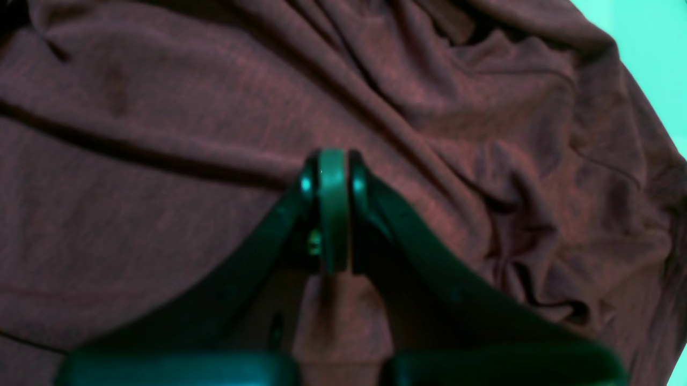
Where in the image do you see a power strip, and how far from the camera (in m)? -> No power strip in view, so I can't say.
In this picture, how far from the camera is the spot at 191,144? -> Roughly 0.116 metres.
